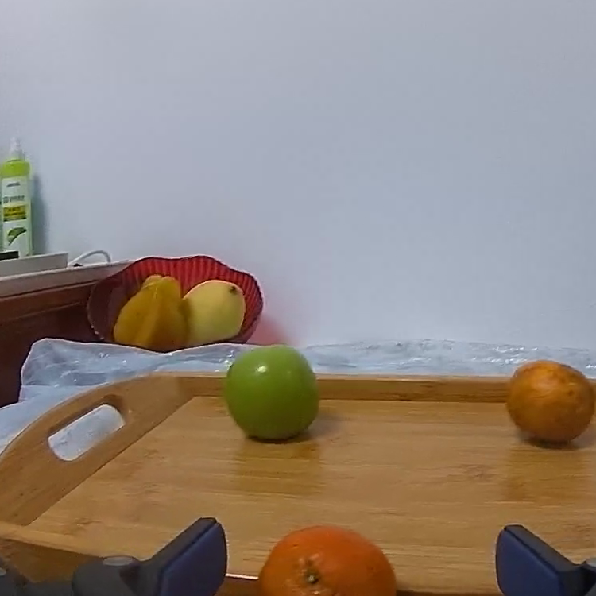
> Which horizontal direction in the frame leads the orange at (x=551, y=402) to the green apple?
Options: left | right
left
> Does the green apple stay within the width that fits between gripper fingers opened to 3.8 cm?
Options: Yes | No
No
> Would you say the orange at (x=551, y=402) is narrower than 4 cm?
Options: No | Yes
No
